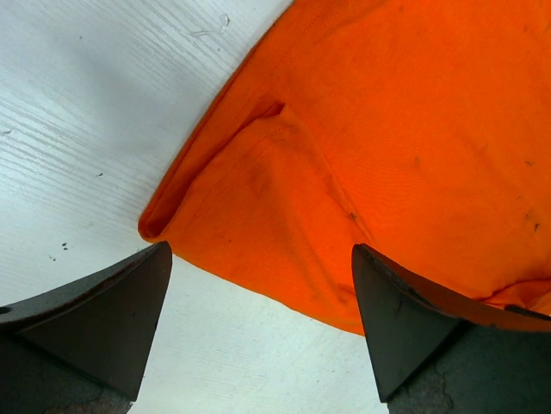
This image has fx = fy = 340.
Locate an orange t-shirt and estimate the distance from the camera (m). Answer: (387, 155), 0.26 metres
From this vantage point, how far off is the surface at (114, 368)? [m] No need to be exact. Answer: 0.10
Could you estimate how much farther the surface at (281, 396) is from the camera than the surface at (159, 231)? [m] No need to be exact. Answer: 0.15
